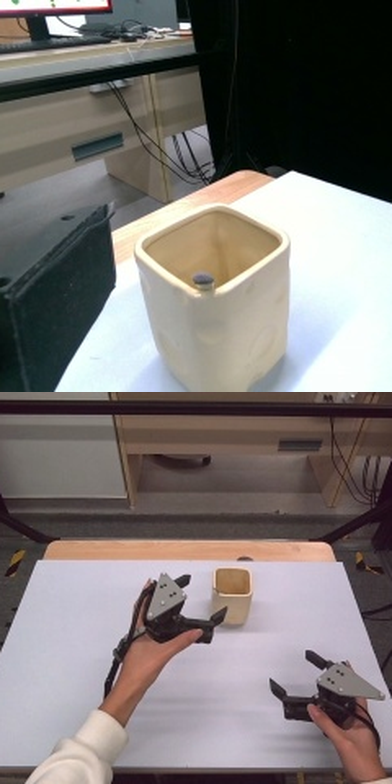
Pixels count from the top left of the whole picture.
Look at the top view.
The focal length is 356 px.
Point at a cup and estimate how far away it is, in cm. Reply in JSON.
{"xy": [214, 304], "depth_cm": 18.8}
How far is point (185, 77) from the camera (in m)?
1.610
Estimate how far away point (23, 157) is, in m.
1.256
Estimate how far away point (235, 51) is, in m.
1.274
